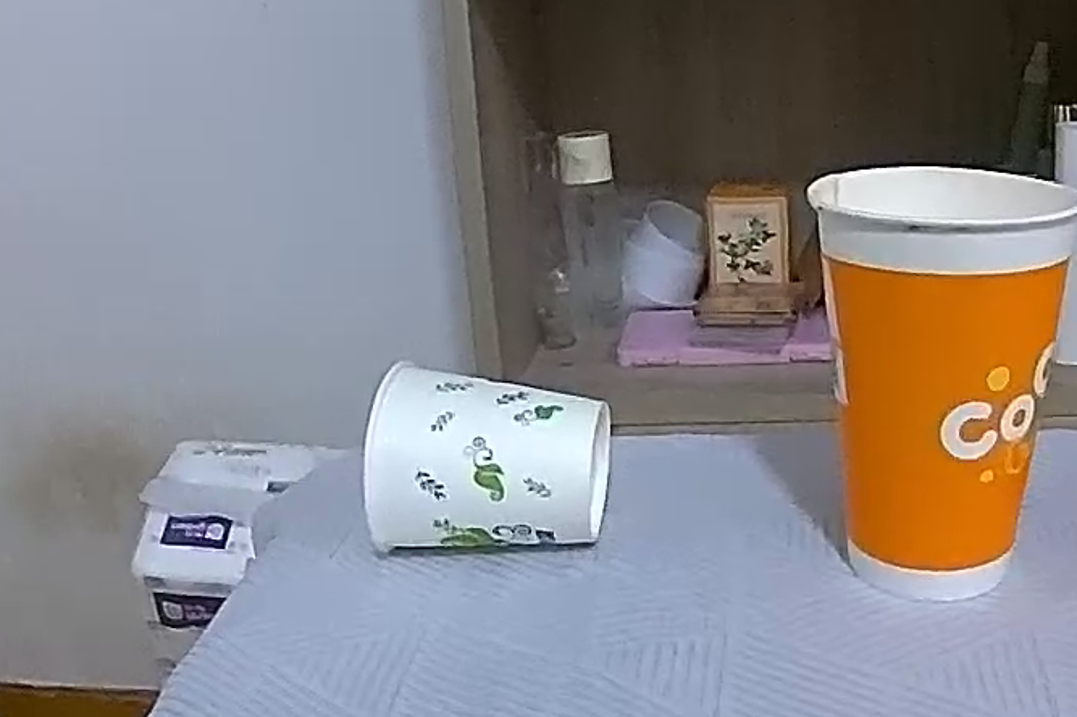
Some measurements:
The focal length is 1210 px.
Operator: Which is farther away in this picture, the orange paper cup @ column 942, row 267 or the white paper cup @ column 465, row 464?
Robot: the white paper cup
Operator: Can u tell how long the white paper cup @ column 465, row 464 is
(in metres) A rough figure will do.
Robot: around 0.09 metres
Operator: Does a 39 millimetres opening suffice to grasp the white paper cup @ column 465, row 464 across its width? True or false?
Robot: false
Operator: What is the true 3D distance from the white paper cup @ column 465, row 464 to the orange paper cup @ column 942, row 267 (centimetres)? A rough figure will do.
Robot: around 18 centimetres
